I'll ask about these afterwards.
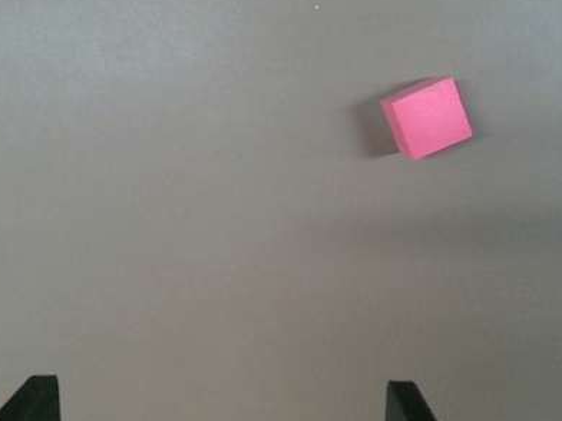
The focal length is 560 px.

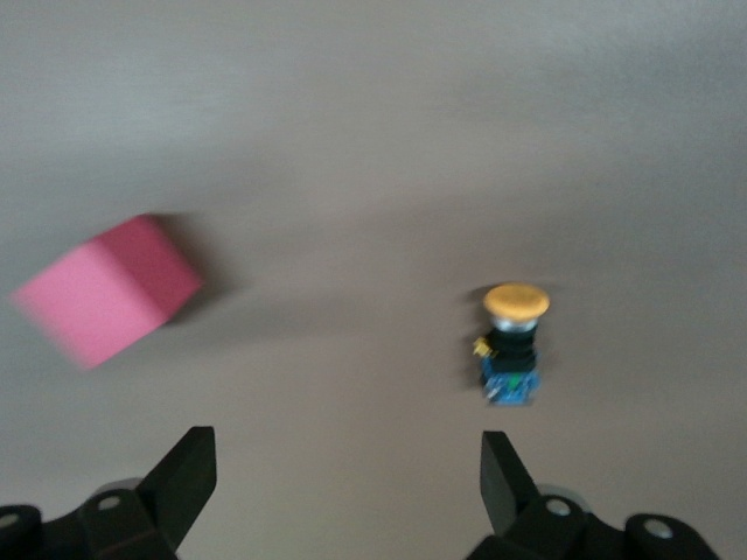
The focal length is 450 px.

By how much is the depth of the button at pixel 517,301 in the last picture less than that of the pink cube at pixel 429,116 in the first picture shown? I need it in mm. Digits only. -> 229
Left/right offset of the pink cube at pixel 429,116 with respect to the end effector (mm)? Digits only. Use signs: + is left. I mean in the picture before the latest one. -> -168
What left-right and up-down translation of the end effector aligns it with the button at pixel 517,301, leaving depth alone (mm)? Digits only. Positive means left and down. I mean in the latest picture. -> (-99, -41)
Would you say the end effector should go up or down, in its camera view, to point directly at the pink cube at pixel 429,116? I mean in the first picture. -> up
